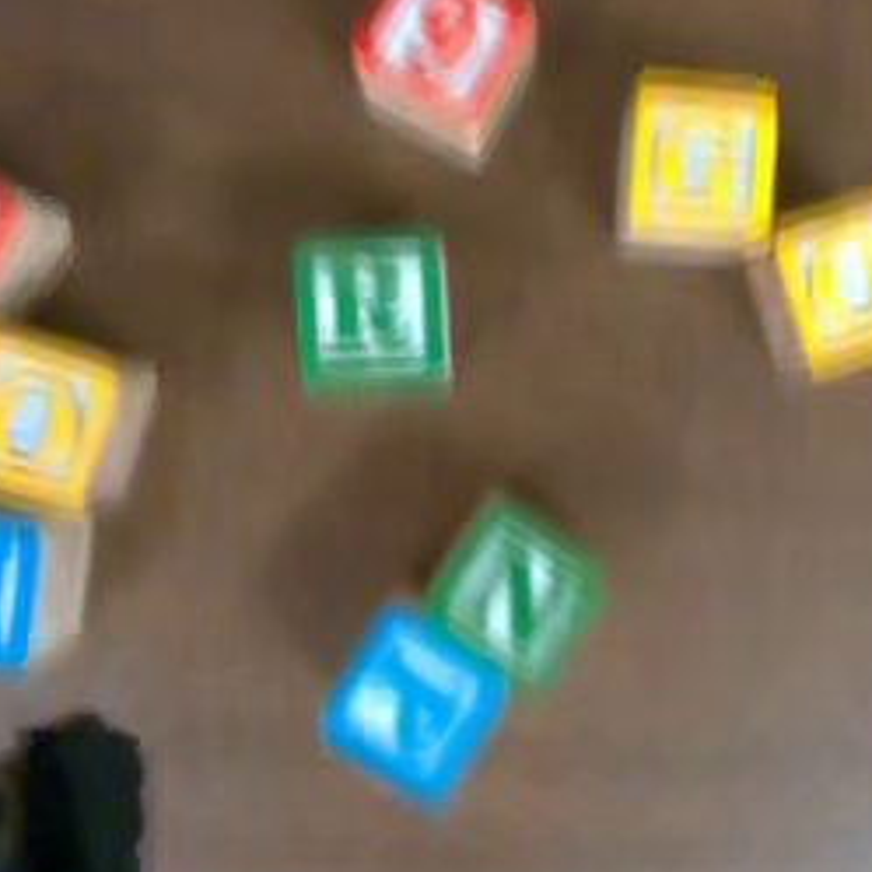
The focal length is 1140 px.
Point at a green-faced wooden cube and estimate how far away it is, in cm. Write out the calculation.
Location: (513, 600)
Edge pixels: (456, 547), (578, 636)
Apparent size = √((578 - 456)² + (636 - 547)²) = 151 px
Physical size ≈ 3.2 cm
Distance from the camera = focal length × physical size / apparent size = 1140 × 3.2 / 151 = 24.2 cm
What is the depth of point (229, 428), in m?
0.267
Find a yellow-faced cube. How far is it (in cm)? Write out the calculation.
Location: (702, 120)
Edge pixels: (623, 159), (770, 169)
Apparent size = √((770 - 623)² + (169 - 159)²) = 147 px
Physical size ≈ 3.2 cm
Distance from the camera = focal length × physical size / apparent size = 1140 × 3.2 / 147 = 24.8 cm
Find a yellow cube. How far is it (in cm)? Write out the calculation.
Location: (40, 383)
Edge pixels: (7, 501), (52, 342)
Apparent size = √((52 - 7)² + (501 - 342)²) = 165 px
Physical size ≈ 3.4 cm
Distance from the camera = focal length × physical size / apparent size = 1140 × 3.4 / 165 = 23.5 cm
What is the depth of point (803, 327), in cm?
24.7
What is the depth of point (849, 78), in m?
0.280
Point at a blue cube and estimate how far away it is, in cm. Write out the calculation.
Location: (414, 716)
Edge pixels: (372, 778), (457, 642)
Apparent size = √((457 - 372)² + (778 - 642)²) = 160 px
Physical size ≈ 3.4 cm
Distance from the camera = focal length × physical size / apparent size = 1140 × 3.4 / 160 = 24.2 cm
